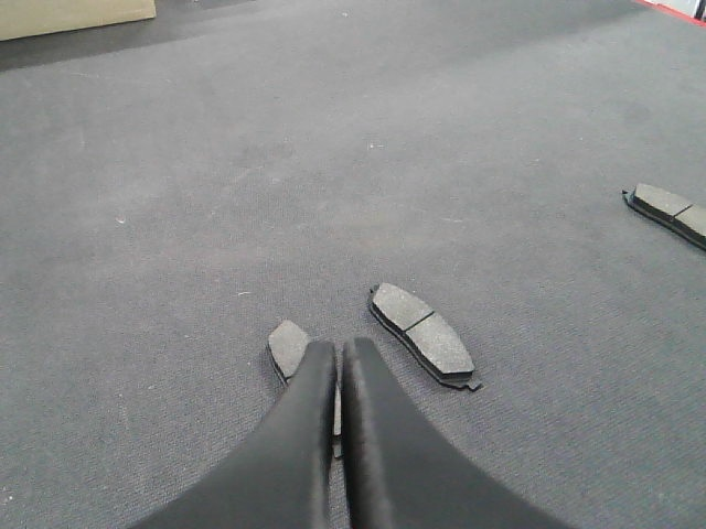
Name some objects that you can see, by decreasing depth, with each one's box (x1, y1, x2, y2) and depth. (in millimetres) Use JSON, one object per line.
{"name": "gray brake pad", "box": [623, 184, 706, 249], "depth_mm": 503}
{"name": "gray brake pad", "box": [268, 320, 342, 458], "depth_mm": 405}
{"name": "gray brake pad", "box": [368, 283, 481, 390], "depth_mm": 403}

